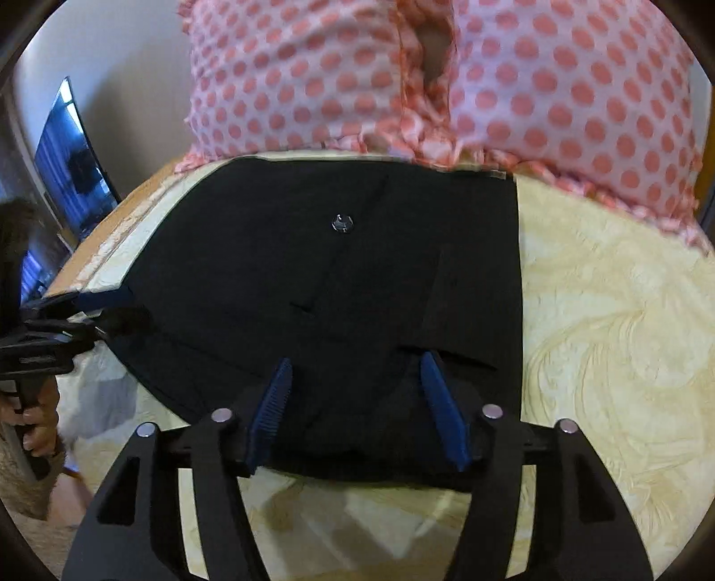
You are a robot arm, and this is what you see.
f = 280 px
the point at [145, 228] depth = 31.0cm
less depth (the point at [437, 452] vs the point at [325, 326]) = the point at [437, 452]
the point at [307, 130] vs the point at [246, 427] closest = the point at [246, 427]
